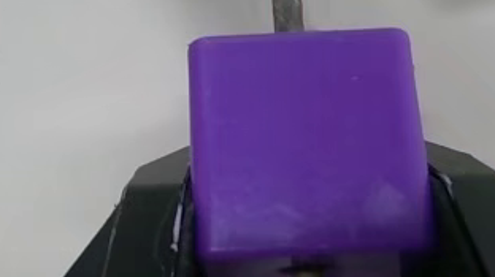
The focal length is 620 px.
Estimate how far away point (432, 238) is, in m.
0.071
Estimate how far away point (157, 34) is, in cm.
11.1
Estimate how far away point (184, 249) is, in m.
0.069
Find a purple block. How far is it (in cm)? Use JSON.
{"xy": [308, 155], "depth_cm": 7.5}
